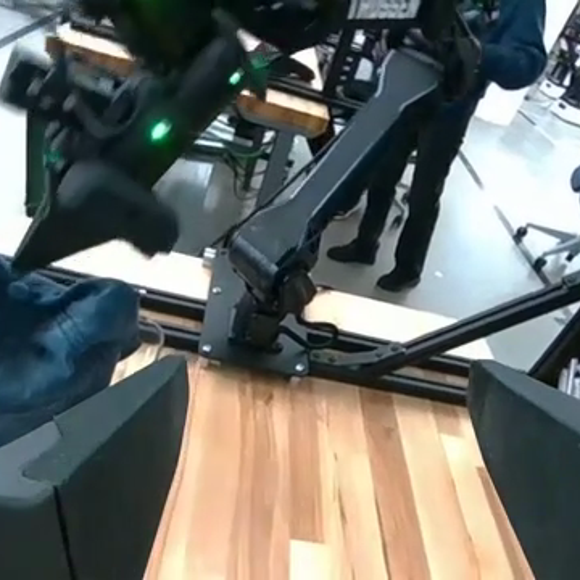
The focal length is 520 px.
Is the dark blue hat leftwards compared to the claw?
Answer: Yes.
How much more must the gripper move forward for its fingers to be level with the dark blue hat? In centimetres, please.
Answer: 24.5cm.
